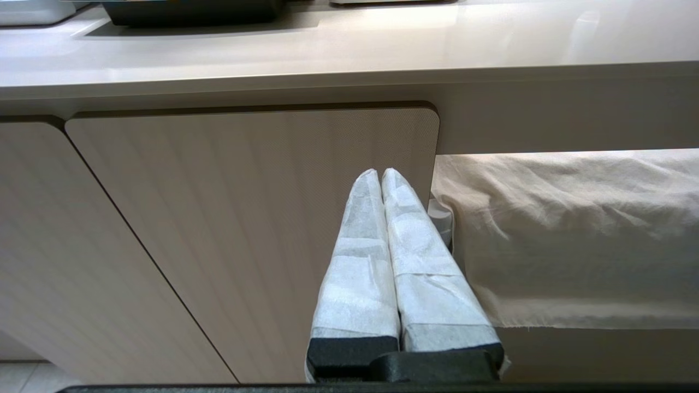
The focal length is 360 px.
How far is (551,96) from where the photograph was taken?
0.37 m

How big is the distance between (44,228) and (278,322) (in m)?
0.40

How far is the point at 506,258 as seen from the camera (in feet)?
2.24

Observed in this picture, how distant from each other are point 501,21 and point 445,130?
0.560ft

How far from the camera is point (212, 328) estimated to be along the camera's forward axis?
2.288ft

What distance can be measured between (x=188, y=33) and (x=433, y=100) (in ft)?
1.07

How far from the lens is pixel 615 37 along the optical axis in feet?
1.26

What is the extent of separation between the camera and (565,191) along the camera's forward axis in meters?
0.67

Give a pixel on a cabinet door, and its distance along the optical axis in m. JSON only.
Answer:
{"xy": [246, 230], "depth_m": 0.493}

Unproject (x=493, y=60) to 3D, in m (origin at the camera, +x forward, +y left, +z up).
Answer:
(0.353, -0.141, 0.140)

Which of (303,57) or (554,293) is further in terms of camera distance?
(554,293)

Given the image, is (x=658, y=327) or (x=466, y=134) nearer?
(x=466, y=134)

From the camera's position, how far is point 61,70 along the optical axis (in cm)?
38.9

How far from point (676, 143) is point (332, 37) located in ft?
1.36

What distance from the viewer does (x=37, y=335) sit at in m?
0.75

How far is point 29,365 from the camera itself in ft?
3.50

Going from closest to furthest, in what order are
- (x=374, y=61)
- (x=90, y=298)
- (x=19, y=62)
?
(x=374, y=61) < (x=19, y=62) < (x=90, y=298)

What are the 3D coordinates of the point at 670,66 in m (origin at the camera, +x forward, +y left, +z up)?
(0.338, -0.302, 0.128)
